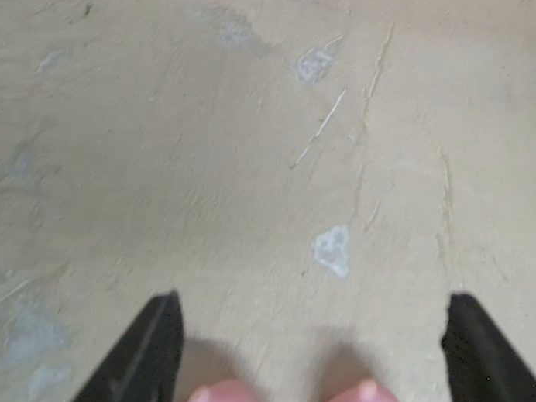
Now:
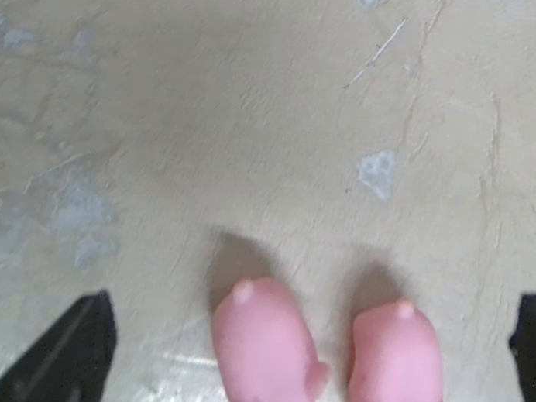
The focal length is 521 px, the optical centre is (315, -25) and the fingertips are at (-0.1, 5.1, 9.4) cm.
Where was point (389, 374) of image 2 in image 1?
out of view
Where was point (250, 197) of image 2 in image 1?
[206, 296]
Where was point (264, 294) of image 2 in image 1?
[222, 399]
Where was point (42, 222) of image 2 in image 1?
out of view
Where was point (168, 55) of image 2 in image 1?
[111, 163]
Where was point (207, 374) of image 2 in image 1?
out of view
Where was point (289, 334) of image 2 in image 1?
out of view
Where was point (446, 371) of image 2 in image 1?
out of view
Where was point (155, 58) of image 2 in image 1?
[98, 169]
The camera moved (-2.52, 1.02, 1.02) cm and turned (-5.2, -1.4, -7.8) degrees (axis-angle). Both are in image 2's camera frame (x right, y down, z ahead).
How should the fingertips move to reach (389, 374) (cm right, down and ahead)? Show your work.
Same point in image 1: out of view, so can't triangulate
Depth by eye ≈ 16.9 cm
Right of the camera ≈ 2.5 cm
Down from the camera ≈ 12.2 cm
Offset = (right, down, depth) - fingertips = (2.5, 12.2, 16.9) - (-0.1, 5.1, 9.4) = (2.6, 7.1, 7.5) cm
Between the fingers? no
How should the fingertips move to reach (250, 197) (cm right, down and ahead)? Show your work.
Same point in image 1: (206, 296)
Lens distortion: small
Without the rotation = (206, 296) rotated by (5.2, 1.4, 7.8) degrees = (187, 217)
Disparity in x = 187 - 250 = -63 px
Pixels from centre = 187 - 315 = -128 px
Depth = (focal length * move right - pixels from centre * move ahead) / disparity = (521 * (-2.52) - (-128) * 1.02) / (-63) = (-1312.92 - (-130.56)) / (-63) = -1182.36 / (-63) = 18.8 cm
Right of the camera ≈ -2.3 cm
Down from the camera ≈ 7.5 cm
Offset = (right, down, depth) - fingertips = (-2.3, 7.5, 18.8) - (-0.1, 5.1, 9.4) = (-2.2, 2.4, 9.4) cm
Between the fingers? no
